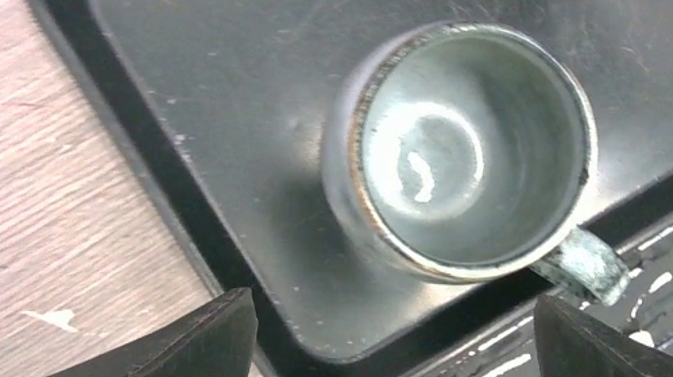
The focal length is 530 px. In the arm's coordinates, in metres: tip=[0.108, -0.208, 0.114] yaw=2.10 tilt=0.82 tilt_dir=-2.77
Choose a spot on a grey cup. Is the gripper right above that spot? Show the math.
Grey cup: at (459, 139)
Where the gripper would land: (360, 264)
Error right in the image ≈ 0.044 m
Error up in the image ≈ 0.058 m
Image right, in the arm's axes = (cos(yaw), sin(yaw)) = (cos(2.10), sin(2.10)) = (-0.505, 0.863)
Image up, in the arm's axes = (-sin(yaw), cos(yaw)) = (-0.863, -0.505)
Move = error right * image right + error up * image up = 0.044 * (-0.505, 0.863) + 0.058 * (-0.863, -0.505) = (-0.072, 0.009) m
Target = tip + move = (0.108, -0.208) + (-0.072, 0.009) = (0.036, -0.199) m
Length of the move = sqrt((-0.072)^2 + 0.009^2) = 0.073 m
Lined up (within 0.02 m)? 0.073 >= 0.02, so no
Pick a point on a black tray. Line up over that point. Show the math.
Black tray: at (209, 38)
Where the gripper would land: (360, 264)
Error right in the image ≈ -0.066 m
Error up in the image ≈ 0.100 m
Image right, in the arm's axes = (cos(yaw), sin(yaw)) = (cos(2.10), sin(2.10)) = (-0.505, 0.863)
Image up, in the arm's axes = (-sin(yaw), cos(yaw)) = (-0.863, -0.505)
Move = error right * image right + error up * image up = -0.066 * (-0.505, 0.863) + 0.100 * (-0.863, -0.505) = (-0.053, -0.107) m
Target = tip + move = (0.108, -0.208) + (-0.053, -0.107) = (0.055, -0.315) m
Length of the move = sqrt((-0.053)^2 + (-0.107)^2) = 0.119 m
Lined up already (within 0.02 m)? 0.119 >= 0.02, so no
